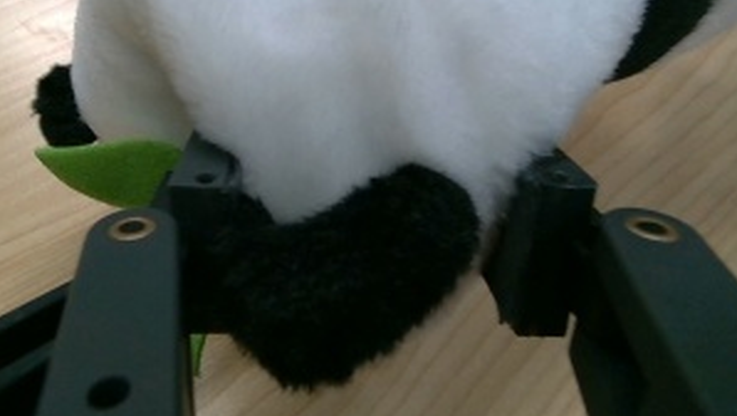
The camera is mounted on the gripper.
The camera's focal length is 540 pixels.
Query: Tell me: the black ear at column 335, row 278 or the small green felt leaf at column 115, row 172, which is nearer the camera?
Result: the black ear
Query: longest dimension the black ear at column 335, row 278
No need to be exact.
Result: 4 centimeters
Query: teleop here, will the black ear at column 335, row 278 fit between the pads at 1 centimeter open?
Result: no
